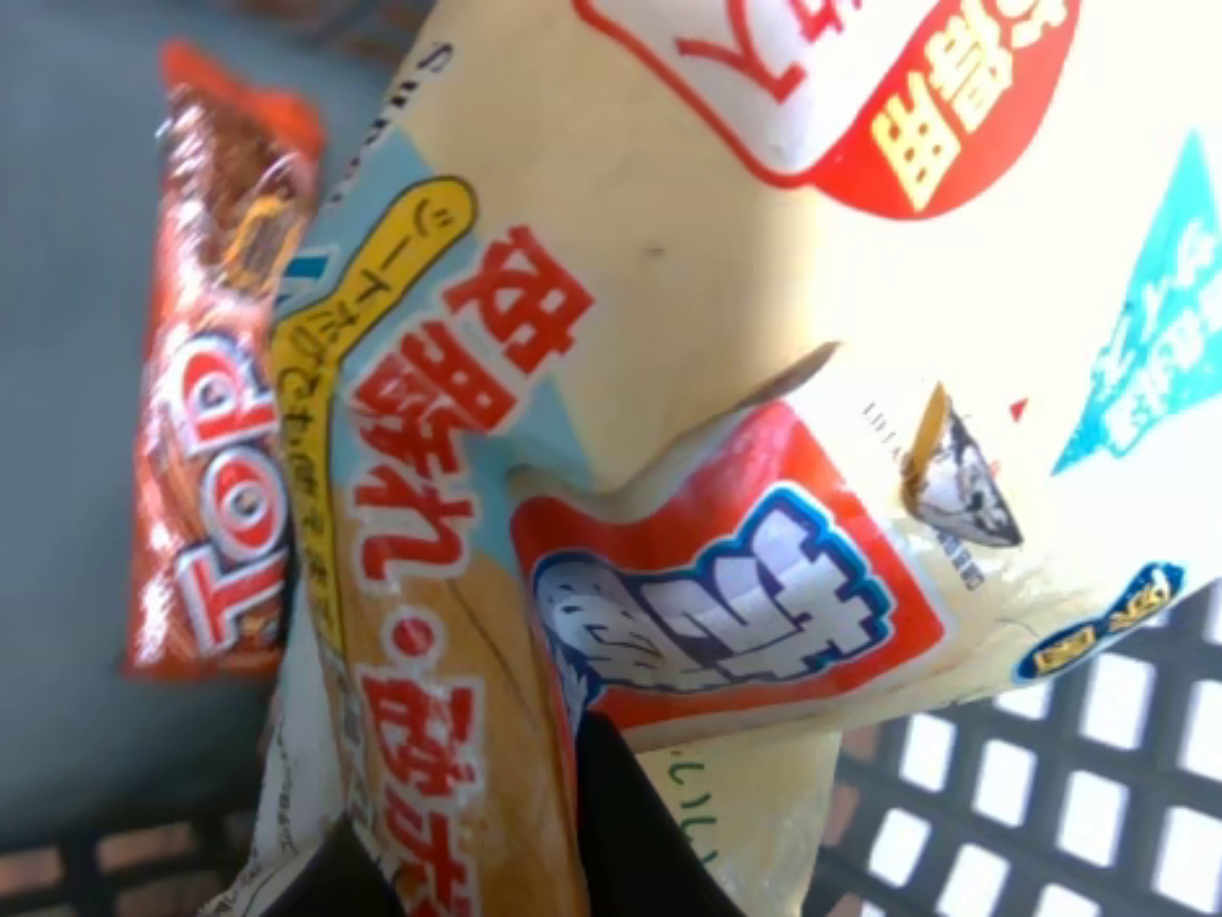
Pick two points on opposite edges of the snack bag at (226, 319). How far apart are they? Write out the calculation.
Real size ~ 16.5 cm
Endpoints: (202, 672), (242, 85)
Size in the image = sqrt((242 - 202)**2 + (672 - 85)**2) = 588 px
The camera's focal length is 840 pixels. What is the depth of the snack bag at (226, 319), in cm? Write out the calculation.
Depth = focal length * real size / size in the image = 840 * 16.5 / 588 = 23.6 cm
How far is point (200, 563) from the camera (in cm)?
23.9
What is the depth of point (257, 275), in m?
0.236
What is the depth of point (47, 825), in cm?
22.5
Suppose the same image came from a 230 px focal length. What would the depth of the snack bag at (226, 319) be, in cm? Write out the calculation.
Depth = focal length * real size / size in the image = 230 * 16.5 / 588 = 6.5 cm
